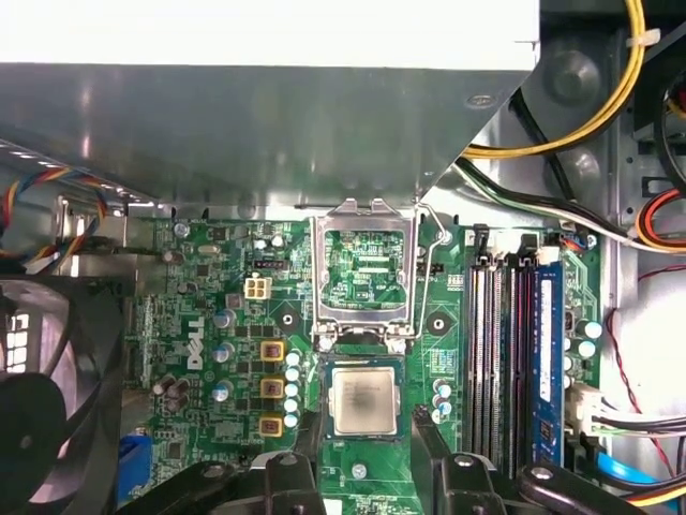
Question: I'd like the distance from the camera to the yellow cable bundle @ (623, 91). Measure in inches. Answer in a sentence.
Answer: Relative to the camera, the yellow cable bundle @ (623, 91) sits at a depth of 6.2 inches.

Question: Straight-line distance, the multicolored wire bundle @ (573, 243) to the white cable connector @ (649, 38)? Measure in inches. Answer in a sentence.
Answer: In the real scene, the multicolored wire bundle @ (573, 243) and the white cable connector @ (649, 38) are separated by 3.4 inches, point to point.

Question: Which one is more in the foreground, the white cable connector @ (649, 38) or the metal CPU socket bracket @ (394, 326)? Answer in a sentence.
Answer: Of the white cable connector @ (649, 38) and the metal CPU socket bracket @ (394, 326), nearest the camera position is the white cable connector.

